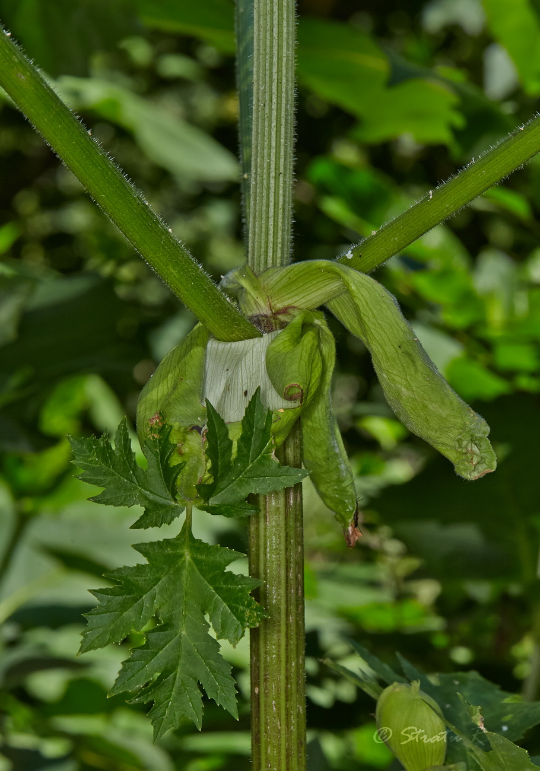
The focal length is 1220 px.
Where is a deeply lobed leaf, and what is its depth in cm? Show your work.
Pixel: (180, 625)
Endpoints: (158, 736), (187, 525)
Apparent span = sqrt((187 - 158)**2 + (736 - 525)**2) = 213 px
Actual span ~ 6.6 cm
Depth = focal length * actual span / apparent span = 1220 * 6.6 / 213 = 37.8 cm
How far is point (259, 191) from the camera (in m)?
0.403
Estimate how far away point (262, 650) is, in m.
0.395
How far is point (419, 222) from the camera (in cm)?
37.7
